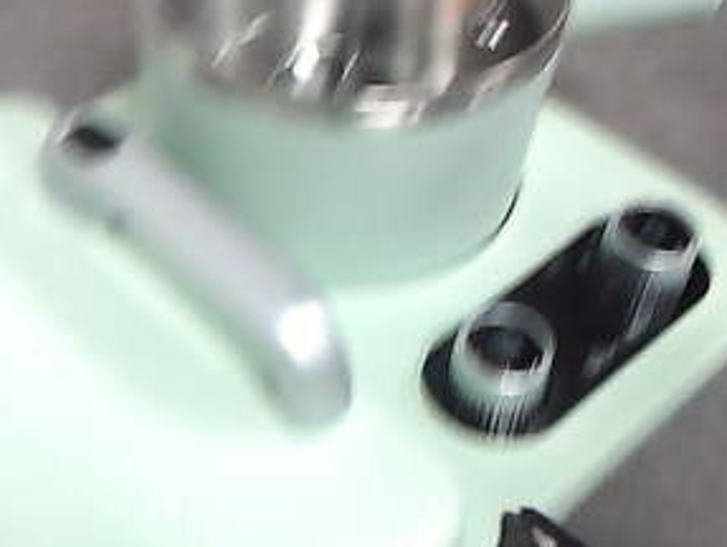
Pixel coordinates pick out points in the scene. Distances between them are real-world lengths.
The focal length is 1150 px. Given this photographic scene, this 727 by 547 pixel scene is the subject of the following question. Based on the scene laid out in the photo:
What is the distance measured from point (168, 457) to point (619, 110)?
1.154 ft

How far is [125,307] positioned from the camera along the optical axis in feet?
1.239

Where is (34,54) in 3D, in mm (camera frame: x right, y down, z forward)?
(-178, -119, 608)

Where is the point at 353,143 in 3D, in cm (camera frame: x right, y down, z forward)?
(-0.3, -4.3, 37.7)

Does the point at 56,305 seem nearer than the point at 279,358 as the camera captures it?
No

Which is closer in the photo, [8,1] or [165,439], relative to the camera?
[165,439]

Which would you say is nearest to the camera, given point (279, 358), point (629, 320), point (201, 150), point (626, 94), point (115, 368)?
point (279, 358)

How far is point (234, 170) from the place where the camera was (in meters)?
0.399

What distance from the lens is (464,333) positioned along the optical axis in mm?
400

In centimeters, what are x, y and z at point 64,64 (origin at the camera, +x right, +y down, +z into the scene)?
(-16.0, -11.2, 60.3)

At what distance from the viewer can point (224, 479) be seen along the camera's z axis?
338 millimetres

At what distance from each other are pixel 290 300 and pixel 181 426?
53 mm

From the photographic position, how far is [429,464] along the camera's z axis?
1.144ft

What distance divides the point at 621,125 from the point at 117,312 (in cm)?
31.7

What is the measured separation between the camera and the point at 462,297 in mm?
436

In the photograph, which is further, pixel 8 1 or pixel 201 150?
pixel 8 1

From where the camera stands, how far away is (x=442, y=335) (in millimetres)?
422

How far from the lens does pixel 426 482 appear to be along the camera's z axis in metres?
0.344

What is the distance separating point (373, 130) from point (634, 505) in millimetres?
182

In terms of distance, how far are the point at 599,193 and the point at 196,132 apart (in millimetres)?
173

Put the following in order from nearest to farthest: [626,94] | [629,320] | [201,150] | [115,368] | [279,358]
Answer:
[279,358], [115,368], [201,150], [629,320], [626,94]

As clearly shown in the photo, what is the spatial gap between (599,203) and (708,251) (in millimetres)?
45

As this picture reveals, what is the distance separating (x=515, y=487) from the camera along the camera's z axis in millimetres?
382
